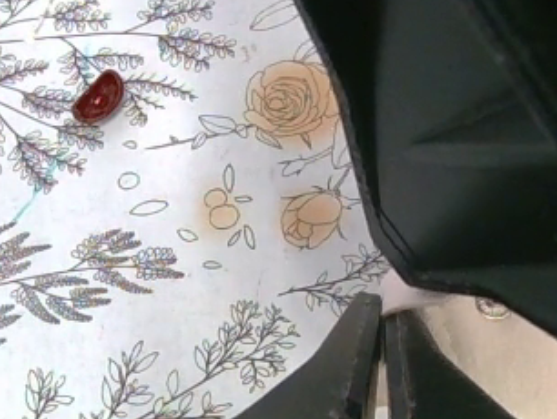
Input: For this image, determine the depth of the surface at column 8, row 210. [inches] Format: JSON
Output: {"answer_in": 9.0}
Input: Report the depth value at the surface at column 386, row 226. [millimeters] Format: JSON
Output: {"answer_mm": 111}
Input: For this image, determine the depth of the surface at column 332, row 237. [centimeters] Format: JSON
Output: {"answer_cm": 20.8}
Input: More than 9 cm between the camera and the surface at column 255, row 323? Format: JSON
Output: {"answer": true}
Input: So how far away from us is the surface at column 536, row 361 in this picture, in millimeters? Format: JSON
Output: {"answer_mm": 177}
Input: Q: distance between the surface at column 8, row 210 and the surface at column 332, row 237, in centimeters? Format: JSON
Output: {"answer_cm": 9.9}
